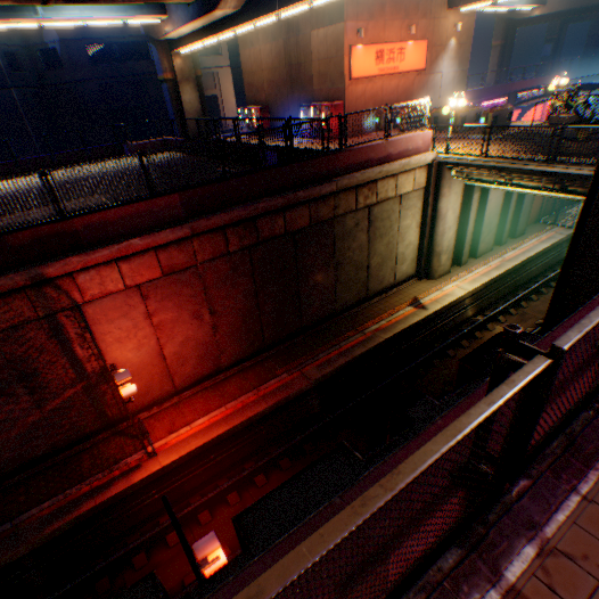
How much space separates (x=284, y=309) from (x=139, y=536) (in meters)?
9.35

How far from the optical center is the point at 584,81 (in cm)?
3489

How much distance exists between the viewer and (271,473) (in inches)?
466

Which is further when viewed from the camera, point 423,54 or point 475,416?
point 423,54

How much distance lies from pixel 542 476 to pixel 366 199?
13.6 metres

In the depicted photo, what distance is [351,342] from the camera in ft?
52.0

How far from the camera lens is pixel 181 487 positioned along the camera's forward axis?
11375mm

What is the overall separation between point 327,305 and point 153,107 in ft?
114

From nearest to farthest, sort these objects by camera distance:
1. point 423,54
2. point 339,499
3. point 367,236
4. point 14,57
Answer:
point 339,499
point 367,236
point 423,54
point 14,57

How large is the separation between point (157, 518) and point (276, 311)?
8.42 metres

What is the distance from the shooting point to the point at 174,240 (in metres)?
11.3

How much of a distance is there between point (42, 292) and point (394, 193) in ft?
46.1

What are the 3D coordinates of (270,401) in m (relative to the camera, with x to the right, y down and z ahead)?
(-1.08, 3.77, 13.08)

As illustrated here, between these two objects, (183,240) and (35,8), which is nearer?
(183,240)

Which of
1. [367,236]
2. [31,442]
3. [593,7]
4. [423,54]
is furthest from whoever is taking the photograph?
[593,7]

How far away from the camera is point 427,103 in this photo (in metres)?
16.6

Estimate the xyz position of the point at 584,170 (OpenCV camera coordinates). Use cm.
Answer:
(962, -431, 1321)

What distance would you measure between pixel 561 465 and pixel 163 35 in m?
31.3

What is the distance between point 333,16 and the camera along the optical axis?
72.1 ft

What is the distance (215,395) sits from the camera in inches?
534

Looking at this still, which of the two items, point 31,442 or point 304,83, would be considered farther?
point 304,83

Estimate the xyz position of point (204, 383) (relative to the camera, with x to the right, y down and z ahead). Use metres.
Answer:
(-3.76, 3.33, 13.98)

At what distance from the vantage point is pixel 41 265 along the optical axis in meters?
9.33
